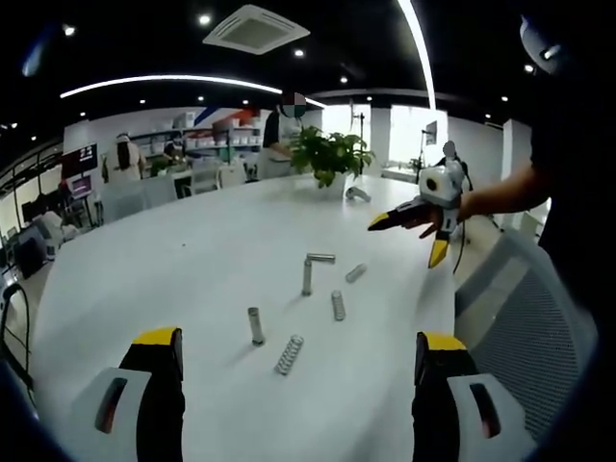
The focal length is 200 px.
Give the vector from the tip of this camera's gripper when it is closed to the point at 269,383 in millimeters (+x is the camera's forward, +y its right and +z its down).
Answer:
(55, -40, 93)

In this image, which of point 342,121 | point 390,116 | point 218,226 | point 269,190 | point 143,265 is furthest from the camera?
point 342,121

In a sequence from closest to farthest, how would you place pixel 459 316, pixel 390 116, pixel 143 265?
pixel 459 316 < pixel 143 265 < pixel 390 116

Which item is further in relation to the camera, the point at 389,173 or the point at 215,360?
the point at 389,173

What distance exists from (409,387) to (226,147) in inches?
168.07

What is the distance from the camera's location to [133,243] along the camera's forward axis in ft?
1.475

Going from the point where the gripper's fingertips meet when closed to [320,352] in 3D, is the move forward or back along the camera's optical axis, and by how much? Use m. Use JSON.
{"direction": "forward", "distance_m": 0.096}

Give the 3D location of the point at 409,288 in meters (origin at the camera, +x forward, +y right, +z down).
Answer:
(0.319, 0.184, 0.088)

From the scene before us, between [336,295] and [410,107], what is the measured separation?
5.654 m

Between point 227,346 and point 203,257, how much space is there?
0.825ft

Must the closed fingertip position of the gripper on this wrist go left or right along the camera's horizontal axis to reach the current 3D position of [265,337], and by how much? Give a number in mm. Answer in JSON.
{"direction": "left", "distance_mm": 53}

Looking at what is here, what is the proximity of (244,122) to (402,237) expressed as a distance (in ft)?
18.612

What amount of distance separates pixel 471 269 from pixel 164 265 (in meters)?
2.734

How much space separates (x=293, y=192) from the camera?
1005 mm

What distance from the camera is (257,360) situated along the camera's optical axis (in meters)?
0.198

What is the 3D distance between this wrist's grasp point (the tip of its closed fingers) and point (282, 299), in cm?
19.0

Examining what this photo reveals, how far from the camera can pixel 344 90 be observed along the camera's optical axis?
4.349 metres

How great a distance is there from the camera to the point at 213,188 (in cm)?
282.5

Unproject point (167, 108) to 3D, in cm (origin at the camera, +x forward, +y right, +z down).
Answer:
(336.0, -335.5, -318.9)

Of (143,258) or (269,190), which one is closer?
(143,258)

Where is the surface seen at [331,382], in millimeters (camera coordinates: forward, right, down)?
(173, 28, 151)

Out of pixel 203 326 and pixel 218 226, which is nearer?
pixel 203 326

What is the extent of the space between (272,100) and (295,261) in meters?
6.204

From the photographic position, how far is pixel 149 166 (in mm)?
2534

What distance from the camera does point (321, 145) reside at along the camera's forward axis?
30.43 inches

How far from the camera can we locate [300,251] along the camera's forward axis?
1.445ft

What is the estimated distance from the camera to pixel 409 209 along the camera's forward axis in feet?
1.150
